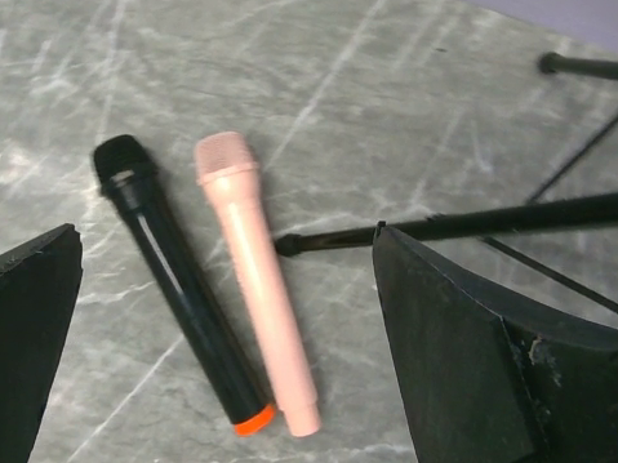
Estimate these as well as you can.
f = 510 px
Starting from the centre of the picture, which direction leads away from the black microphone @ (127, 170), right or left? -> right
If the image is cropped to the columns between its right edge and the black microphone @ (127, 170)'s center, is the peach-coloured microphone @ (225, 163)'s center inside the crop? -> yes
